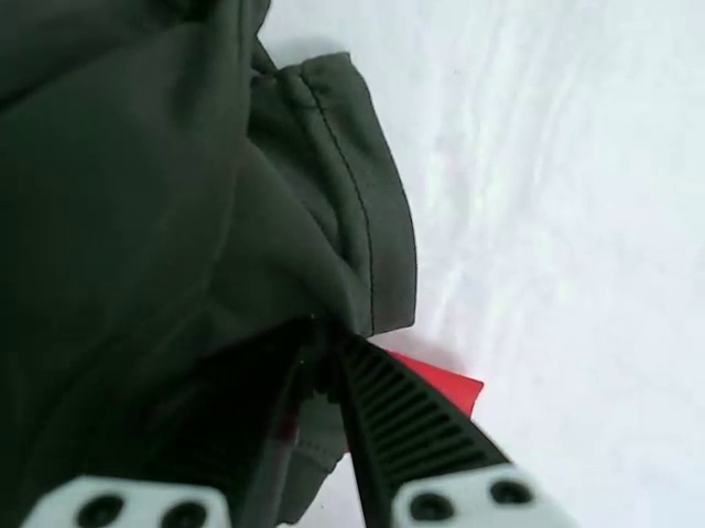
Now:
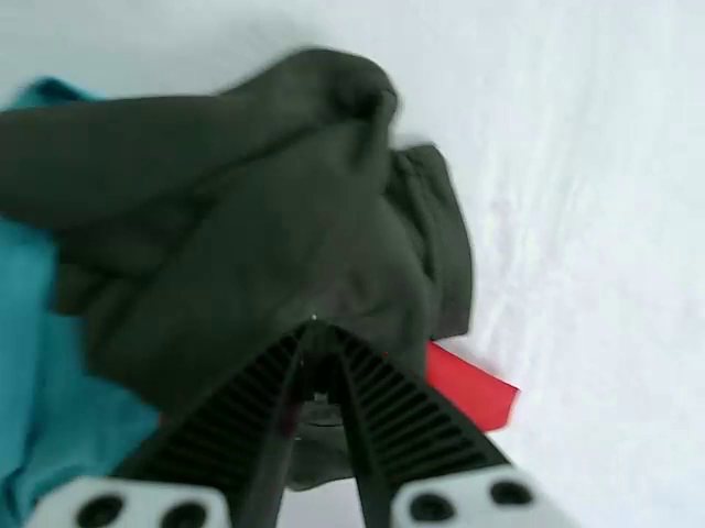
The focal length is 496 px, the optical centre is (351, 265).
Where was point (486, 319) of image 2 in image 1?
[436, 296]
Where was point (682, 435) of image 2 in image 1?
[676, 409]
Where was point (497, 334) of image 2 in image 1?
[451, 314]
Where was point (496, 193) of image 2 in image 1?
[443, 121]
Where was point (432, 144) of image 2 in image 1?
[345, 51]
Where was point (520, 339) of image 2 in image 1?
[481, 317]
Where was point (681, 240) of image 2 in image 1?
[693, 173]
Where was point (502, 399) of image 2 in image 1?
[464, 397]
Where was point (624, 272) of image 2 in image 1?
[616, 221]
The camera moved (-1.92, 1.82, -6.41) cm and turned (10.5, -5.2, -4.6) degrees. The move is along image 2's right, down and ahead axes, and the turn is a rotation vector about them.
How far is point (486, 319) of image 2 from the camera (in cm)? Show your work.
Same point in image 1: (436, 296)
Lens distortion: small
With the camera's turn undone = (436, 296) rotated by (-10.5, 5.2, 4.6) degrees = (480, 400)
Disparity in y = 400 - 319 = 81 px
Pixels from centre = 400 - 265 = 135 px
Depth = (focal length * move down - pixels from centre * move ahead) / disparity = (496 * 1.82 - 135 * (-6.41)) / 81 = (902.72 - (-865.35)) / 81 = 1768.07 / 81 = 21.8 cm
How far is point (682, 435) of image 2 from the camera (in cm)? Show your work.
Same point in image 1: (676, 409)
Lens distortion: small
With the camera's turn undone = (676, 409) rotated by (-10.5, 5.2, 4.6) degrees = (757, 562)
Disparity in y = 562 - 435 = 127 px
Pixels from centre = 562 - 265 = 297 px
Depth = (focal length * move down - pixels from centre * move ahead) / disparity = (496 * 1.82 - 297 * (-6.41)) / 127 = (902.72 - (-1903.77)) / 127 = 2806.49 / 127 = 22.1 cm
